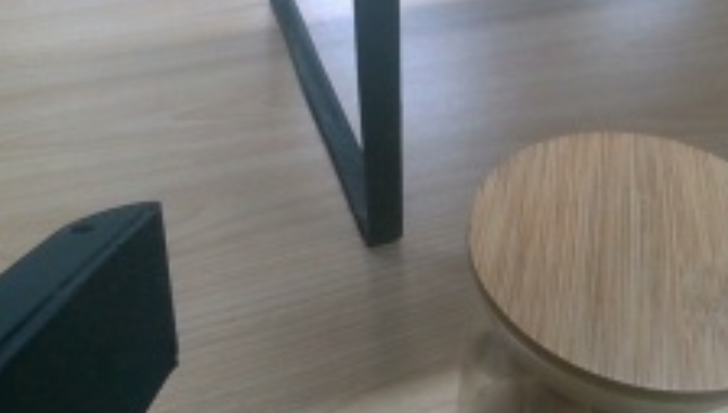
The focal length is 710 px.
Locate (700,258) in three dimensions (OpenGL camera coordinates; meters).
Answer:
(0.064, -0.010, -0.128)

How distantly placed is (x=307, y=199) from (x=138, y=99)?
0.105m

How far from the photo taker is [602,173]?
14.6cm

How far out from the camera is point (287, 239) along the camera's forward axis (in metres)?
0.254

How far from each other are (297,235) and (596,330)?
151 millimetres

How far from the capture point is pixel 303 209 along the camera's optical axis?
0.866 feet

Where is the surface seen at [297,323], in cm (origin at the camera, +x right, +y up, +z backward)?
(-2.1, -3.7, -22.7)

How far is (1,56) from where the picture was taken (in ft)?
1.150

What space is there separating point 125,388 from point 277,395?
5.08 inches

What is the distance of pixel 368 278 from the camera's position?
239mm

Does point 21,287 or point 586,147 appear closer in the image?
point 21,287

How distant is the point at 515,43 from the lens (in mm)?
343

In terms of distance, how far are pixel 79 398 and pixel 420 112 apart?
245 mm

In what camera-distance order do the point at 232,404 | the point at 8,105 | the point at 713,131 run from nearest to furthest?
the point at 232,404, the point at 713,131, the point at 8,105

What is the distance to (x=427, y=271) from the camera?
240mm

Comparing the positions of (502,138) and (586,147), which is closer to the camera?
(586,147)

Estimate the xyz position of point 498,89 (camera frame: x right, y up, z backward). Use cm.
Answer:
(6.2, 5.3, -31.6)

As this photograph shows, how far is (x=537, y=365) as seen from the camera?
12.1 centimetres

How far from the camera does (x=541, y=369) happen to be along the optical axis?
0.121 metres

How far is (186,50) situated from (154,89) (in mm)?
35

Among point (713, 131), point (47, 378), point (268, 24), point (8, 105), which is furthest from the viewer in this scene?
point (268, 24)

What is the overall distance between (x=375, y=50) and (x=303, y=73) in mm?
139

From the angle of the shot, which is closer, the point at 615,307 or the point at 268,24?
the point at 615,307
